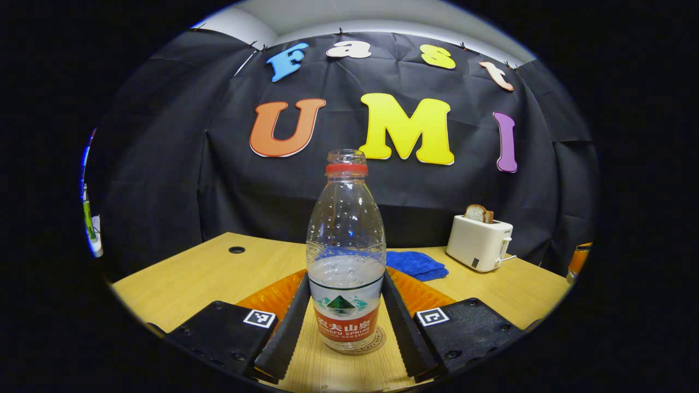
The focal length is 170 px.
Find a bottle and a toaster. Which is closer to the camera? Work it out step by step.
Bottle: pixel (345, 238), depth ≈ 9.9 cm
Toaster: pixel (479, 239), depth ≈ 34.7 cm
Depths: 9.9 < 34.7
Closer: bottle
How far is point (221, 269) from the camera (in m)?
0.290
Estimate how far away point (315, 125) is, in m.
0.525
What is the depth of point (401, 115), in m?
0.499
